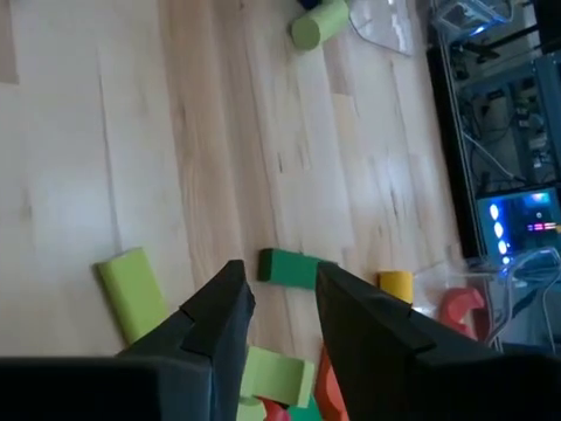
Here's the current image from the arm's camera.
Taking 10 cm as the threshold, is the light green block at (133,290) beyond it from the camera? yes
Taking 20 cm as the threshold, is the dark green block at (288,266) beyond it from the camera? yes
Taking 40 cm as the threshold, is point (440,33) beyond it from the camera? yes
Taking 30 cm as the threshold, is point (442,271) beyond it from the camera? yes
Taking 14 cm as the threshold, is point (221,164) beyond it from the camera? yes
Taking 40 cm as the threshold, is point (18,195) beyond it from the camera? no
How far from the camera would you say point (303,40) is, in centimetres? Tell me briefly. The z-distance from the camera to point (303,40) is 33.8 cm.
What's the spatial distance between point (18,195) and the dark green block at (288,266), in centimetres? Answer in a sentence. The vector from point (18,195) to the dark green block at (288,266) has a length of 17.6 cm.
